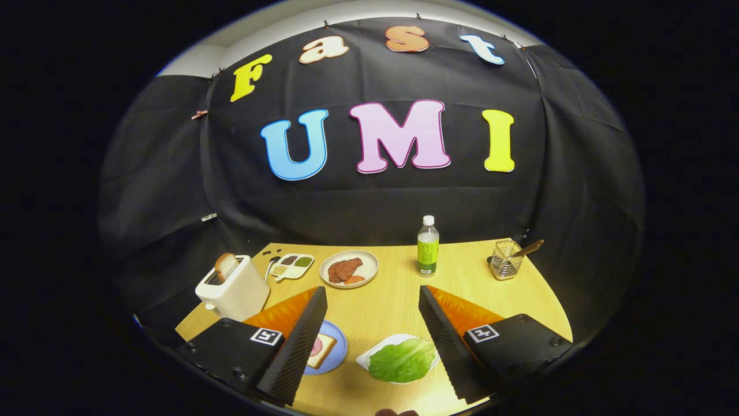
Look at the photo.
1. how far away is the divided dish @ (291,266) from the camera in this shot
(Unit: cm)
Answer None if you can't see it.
64.0 centimeters
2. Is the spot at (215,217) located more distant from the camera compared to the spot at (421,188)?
yes
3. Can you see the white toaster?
yes
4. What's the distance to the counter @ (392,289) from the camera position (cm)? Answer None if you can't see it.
50.0 centimeters
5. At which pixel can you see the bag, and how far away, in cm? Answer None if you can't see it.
None
